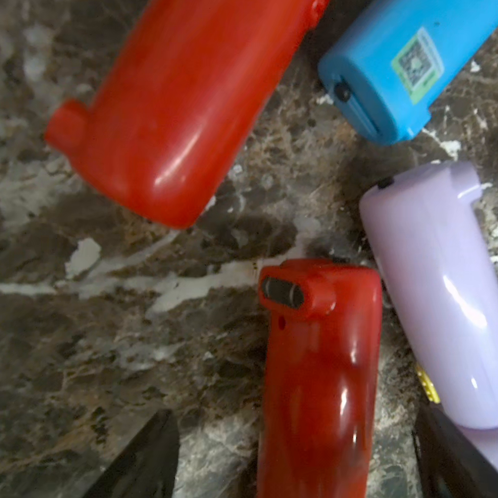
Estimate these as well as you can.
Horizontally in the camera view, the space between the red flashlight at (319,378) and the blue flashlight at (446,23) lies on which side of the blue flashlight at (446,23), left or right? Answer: left
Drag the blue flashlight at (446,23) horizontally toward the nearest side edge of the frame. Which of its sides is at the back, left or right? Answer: left
